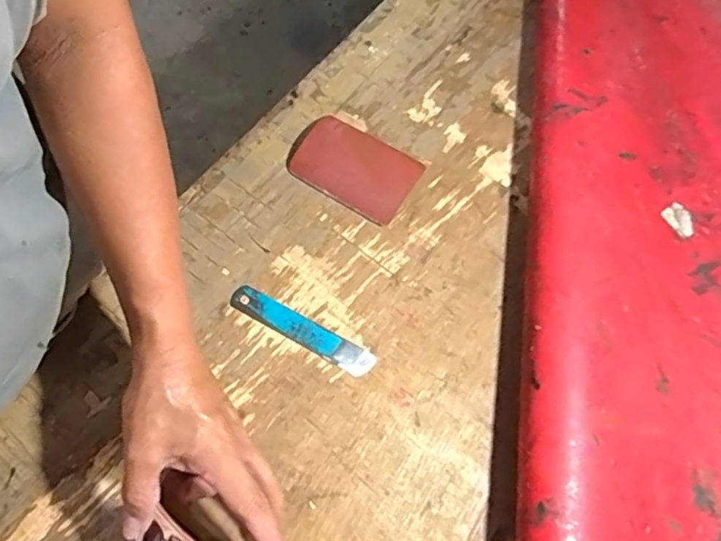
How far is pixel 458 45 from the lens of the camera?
26.56 inches

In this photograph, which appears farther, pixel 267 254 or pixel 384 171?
pixel 384 171

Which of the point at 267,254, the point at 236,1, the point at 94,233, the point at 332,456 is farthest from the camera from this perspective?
the point at 236,1

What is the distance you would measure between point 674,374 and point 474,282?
16.7 centimetres

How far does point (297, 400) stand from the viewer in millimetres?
487

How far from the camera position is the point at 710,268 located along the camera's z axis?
1.970ft

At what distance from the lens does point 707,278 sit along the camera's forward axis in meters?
0.593

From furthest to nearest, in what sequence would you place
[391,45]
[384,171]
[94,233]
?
[391,45], [384,171], [94,233]

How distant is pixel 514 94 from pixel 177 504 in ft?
1.727

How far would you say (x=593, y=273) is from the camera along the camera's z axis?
1.750ft

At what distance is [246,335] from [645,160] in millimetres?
432

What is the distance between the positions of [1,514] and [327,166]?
1.298 feet

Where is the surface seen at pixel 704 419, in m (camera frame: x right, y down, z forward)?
(0.267, 0.113, 0.538)

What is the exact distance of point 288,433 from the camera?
476 millimetres

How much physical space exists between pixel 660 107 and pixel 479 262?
290 mm

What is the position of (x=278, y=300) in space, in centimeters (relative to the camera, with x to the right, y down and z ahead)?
(-7.5, 2.5, 51.5)

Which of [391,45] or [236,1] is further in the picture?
[236,1]

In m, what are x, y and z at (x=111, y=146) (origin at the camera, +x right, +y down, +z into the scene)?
(-0.152, -0.074, 0.327)

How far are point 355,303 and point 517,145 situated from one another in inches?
10.17

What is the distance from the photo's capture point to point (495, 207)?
1.958 feet

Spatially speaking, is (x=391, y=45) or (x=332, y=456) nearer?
(x=332, y=456)

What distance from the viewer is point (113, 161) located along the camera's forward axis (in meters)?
0.330

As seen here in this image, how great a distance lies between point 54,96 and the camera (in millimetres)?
314
